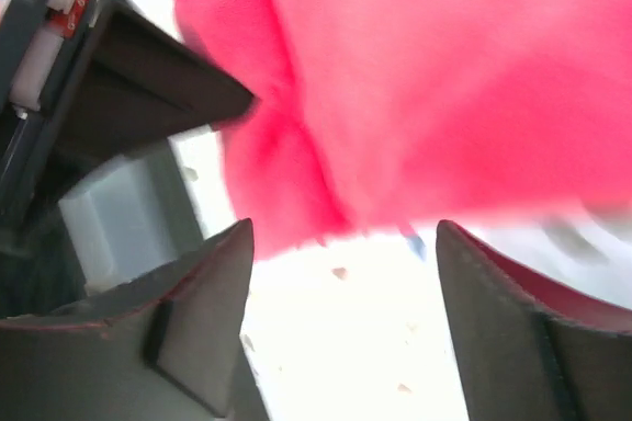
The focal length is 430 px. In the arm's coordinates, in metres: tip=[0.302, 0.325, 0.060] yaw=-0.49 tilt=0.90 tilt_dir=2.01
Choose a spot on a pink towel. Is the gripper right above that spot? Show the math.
Pink towel: at (456, 63)
Going straight down, the gripper lands at: (417, 195)
Gap right in the image ≈ 0.013 m
Gap up in the image ≈ 0.054 m
Image right, in the arm's axes = (cos(yaw), sin(yaw)) = (cos(-0.49), sin(-0.49)) = (0.882, -0.471)
Image up, in the arm's axes = (-sin(yaw), cos(yaw)) = (0.471, 0.882)
Move = gap right · image right + gap up · image up = 0.013 · (0.882, -0.471) + 0.054 · (0.471, 0.882) = (0.037, 0.042) m
Target = tip + move = (0.302, 0.325) + (0.037, 0.042) = (0.339, 0.367) m
Distance to move = √(0.037² + 0.042²) = 0.056 m
Lined up (within 0.02 m)? 0.056 ≥ 0.02, so no
